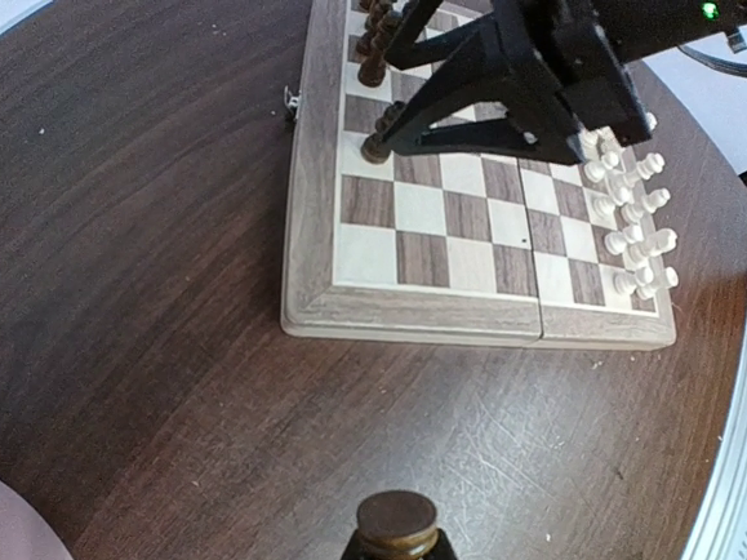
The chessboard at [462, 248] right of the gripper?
yes

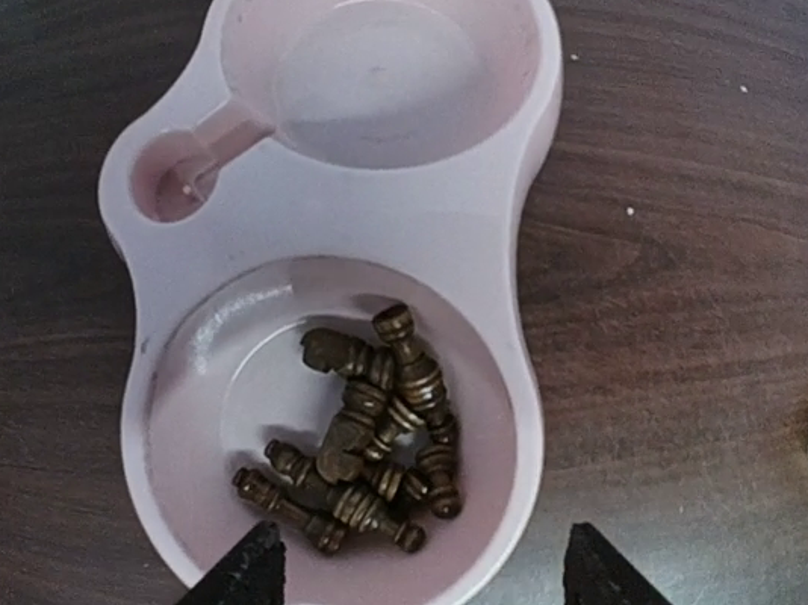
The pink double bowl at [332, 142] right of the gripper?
no

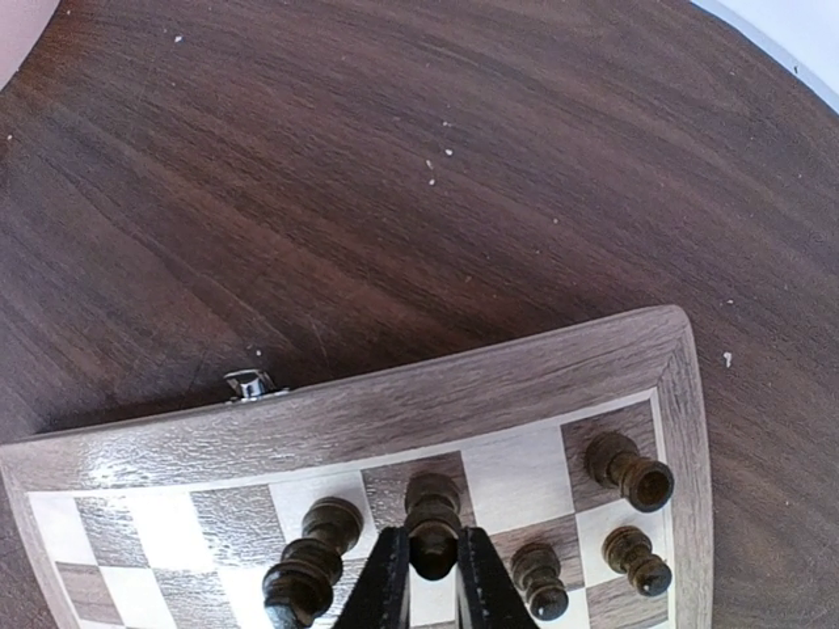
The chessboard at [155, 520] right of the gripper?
no

